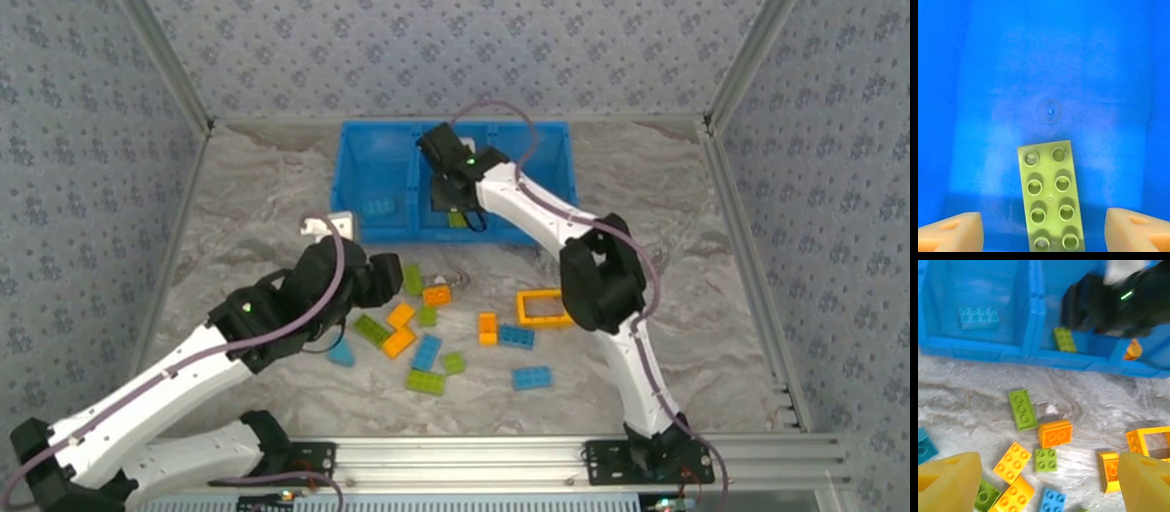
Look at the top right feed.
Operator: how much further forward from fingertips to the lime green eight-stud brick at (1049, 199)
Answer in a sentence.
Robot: Moving straight along its axis, the tool tip reaches the level of the lime green eight-stud brick at (1049, 199) after 46 millimetres.
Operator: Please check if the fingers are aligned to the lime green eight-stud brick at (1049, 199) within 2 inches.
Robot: yep
